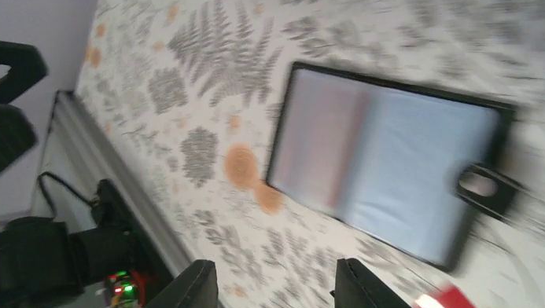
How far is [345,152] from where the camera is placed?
235 millimetres

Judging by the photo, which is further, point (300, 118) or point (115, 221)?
point (115, 221)

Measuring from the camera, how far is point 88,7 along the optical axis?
0.505 m

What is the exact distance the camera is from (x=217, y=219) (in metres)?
0.333

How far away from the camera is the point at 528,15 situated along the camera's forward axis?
0.585 feet

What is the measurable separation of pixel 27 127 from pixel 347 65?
0.196 meters

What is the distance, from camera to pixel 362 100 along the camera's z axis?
23.2 cm

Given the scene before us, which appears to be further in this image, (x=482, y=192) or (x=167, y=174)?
(x=167, y=174)

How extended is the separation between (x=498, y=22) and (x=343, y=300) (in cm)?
18.4

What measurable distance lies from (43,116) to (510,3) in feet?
2.125

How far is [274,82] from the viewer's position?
0.285 m

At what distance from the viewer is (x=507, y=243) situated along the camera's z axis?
18.6cm

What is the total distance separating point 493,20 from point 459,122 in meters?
0.059

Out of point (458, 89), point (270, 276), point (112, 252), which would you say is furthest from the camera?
point (112, 252)

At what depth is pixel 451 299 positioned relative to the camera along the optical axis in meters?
0.205

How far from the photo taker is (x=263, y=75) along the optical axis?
0.292m

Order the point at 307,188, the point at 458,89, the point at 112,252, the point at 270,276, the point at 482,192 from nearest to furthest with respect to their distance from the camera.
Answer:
the point at 482,192
the point at 458,89
the point at 307,188
the point at 270,276
the point at 112,252

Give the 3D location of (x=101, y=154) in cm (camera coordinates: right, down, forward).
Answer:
(-23.8, 0.1, 46.9)

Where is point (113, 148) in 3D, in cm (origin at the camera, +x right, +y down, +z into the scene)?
(-21.5, -0.7, 45.7)

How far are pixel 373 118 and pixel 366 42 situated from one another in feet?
0.179

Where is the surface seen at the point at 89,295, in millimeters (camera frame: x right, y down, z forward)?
(-275, 213, 501)

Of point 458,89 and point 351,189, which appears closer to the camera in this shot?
point 458,89

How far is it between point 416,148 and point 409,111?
0.024 metres
